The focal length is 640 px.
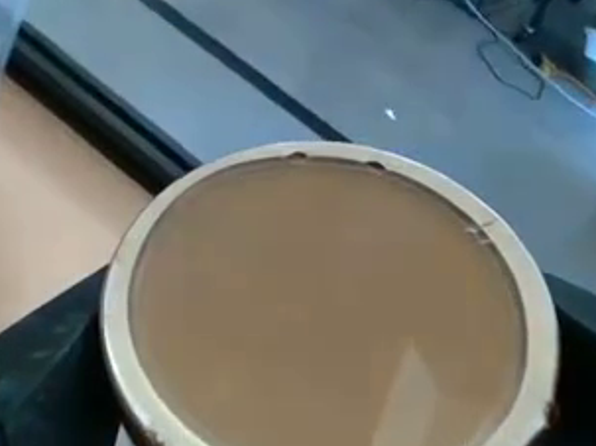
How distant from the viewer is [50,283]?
0.845 feet

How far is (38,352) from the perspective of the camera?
70mm

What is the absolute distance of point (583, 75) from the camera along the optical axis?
2608mm

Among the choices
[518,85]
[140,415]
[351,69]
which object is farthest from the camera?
[518,85]

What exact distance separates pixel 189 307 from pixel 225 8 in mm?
1925

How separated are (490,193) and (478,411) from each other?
189.5 cm

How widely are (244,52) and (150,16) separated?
282 millimetres

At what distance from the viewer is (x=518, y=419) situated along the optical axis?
7.3 centimetres

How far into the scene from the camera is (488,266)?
8.8cm

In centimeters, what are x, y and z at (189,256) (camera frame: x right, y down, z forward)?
(-1.5, 0.5, 8.8)

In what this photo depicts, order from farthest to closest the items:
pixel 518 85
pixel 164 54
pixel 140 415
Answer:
pixel 518 85 > pixel 164 54 > pixel 140 415

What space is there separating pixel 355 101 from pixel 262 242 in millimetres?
1834

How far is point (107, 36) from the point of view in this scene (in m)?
1.580

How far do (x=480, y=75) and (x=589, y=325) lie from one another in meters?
2.383

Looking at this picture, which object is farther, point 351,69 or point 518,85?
point 518,85

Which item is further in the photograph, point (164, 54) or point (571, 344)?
point (164, 54)

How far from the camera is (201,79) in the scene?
1.640 metres

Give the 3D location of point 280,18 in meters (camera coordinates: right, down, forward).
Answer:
(-0.060, -0.649, 1.983)

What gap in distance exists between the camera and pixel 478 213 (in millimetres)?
91

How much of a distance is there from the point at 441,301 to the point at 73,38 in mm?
1618

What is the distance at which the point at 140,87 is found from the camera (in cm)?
152.1

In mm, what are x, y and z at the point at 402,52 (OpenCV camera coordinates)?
(351, -587, 2179)

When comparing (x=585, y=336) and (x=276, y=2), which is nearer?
(x=585, y=336)
